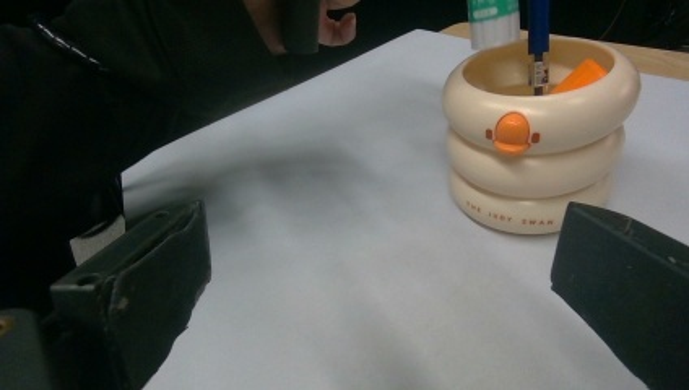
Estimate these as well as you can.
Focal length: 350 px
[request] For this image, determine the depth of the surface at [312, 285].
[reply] ~248 mm
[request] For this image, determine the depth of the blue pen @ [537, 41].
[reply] ~220 mm
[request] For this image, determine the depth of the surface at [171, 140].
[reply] ~500 mm
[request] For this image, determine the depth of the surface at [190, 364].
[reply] ~225 mm
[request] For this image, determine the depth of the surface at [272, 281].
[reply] ~260 mm
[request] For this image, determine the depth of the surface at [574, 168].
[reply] ~191 mm
